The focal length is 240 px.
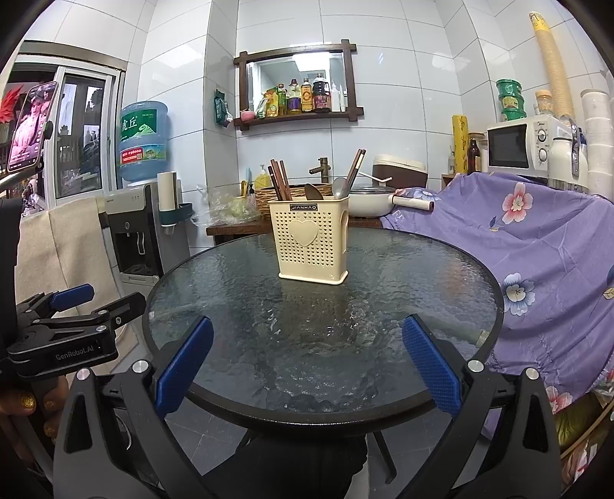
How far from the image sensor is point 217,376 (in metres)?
0.225

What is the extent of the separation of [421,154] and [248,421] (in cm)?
150.9

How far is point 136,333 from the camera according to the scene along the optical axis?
103.3 cm

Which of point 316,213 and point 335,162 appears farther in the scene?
point 335,162

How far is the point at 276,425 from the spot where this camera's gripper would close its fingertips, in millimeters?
132

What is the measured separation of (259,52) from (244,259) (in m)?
1.389

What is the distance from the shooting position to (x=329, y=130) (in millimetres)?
1280

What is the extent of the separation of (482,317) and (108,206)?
1.373m

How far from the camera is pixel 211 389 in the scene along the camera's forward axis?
0.205 metres

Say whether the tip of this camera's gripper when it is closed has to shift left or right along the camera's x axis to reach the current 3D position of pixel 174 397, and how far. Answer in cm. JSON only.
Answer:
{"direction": "left", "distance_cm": 5.1}

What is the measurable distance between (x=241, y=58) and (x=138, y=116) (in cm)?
82.7

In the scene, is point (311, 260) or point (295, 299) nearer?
point (295, 299)

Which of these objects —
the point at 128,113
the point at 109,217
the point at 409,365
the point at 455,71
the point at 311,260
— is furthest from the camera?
the point at 455,71

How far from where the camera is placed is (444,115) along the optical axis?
44.84 inches

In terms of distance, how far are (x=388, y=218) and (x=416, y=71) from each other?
1.058 metres

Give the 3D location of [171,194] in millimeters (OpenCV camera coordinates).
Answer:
(-577, -227, 877)

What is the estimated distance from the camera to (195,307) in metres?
0.376

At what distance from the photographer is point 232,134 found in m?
1.299

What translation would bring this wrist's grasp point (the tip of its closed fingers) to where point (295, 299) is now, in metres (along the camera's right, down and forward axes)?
(-0.020, 0.052, 0.267)

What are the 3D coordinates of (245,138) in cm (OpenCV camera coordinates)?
(-38.6, -68.8, 134.6)

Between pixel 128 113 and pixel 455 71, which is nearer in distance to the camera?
pixel 128 113

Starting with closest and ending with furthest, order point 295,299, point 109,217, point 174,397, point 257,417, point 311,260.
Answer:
point 174,397 → point 257,417 → point 295,299 → point 311,260 → point 109,217

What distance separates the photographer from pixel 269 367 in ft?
0.803

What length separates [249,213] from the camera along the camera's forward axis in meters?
1.086

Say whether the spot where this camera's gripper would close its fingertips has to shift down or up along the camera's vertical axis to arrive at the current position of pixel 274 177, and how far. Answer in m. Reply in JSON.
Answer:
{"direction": "up", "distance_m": 0.180}

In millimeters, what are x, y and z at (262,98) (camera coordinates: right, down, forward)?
(-280, -942, 1259)

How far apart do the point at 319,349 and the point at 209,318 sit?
188mm
